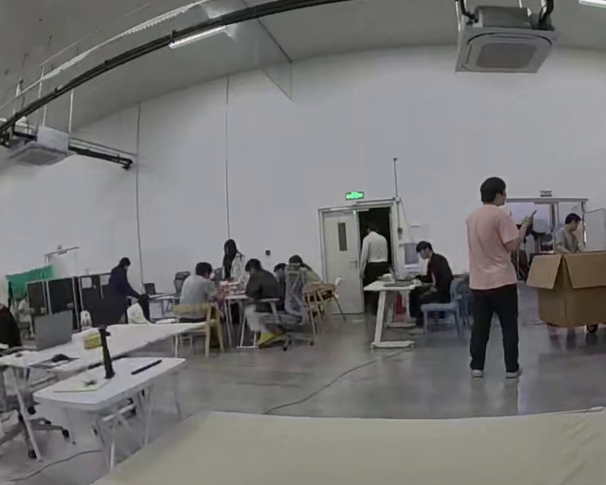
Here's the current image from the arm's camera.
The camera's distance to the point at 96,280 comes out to 8.28 metres.
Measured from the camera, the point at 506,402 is 2.39 metres away.
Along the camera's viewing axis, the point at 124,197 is 9.08 metres out.
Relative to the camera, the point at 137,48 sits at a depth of 4.06 metres.
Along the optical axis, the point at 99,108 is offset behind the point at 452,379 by 5.71 metres.
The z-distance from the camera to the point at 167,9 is 5.24 metres.
